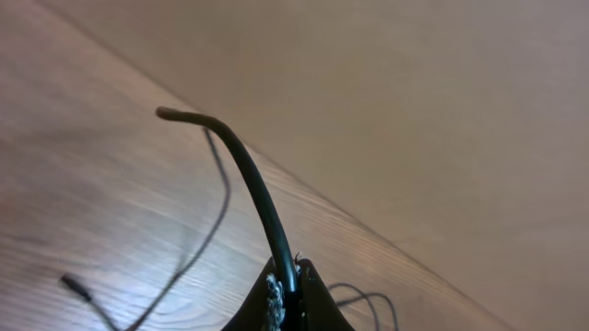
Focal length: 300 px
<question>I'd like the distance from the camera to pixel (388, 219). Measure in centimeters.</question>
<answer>Approximately 58.5 centimeters.</answer>
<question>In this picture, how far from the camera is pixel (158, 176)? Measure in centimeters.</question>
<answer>Its depth is about 42.9 centimeters.</answer>
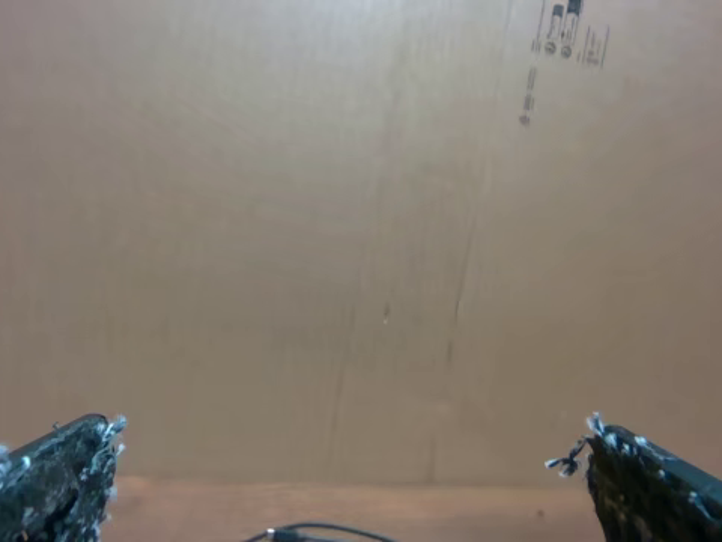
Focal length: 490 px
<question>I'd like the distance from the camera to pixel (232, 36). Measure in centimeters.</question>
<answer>Approximately 57.4 centimeters.</answer>
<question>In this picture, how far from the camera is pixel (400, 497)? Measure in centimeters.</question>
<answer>Its depth is about 63.2 centimeters.</answer>
